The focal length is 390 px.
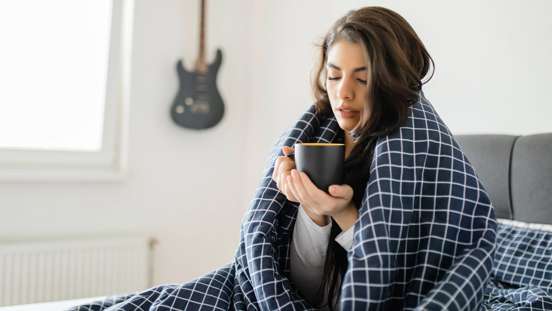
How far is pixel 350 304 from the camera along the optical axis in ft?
2.03

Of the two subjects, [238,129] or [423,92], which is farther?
[238,129]

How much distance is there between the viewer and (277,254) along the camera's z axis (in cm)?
87

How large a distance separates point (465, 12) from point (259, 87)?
127cm

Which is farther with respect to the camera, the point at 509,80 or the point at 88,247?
the point at 88,247

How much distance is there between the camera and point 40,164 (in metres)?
1.93

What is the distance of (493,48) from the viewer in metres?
1.26

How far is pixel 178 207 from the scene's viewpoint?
2219 millimetres

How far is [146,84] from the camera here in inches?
82.8

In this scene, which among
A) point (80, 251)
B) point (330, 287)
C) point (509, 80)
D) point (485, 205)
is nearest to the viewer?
point (485, 205)

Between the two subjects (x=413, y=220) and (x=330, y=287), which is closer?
(x=413, y=220)

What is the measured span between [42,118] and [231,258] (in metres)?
1.31

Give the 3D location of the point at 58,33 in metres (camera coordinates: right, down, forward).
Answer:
(-1.11, -0.62, 1.97)

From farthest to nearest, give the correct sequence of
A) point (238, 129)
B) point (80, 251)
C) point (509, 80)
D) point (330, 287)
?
point (238, 129), point (80, 251), point (509, 80), point (330, 287)

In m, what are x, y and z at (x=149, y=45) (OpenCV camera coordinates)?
(-0.69, -0.60, 2.10)

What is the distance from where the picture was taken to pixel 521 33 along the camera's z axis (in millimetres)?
1199

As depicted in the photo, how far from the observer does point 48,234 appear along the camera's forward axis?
6.17 ft

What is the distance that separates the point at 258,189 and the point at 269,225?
118 millimetres

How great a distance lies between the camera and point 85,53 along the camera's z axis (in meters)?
2.05

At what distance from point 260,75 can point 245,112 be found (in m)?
0.27

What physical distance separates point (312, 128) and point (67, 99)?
1.57 metres

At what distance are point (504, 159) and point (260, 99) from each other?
1.48 metres

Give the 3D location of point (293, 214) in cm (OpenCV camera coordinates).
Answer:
(4, 14, 92)
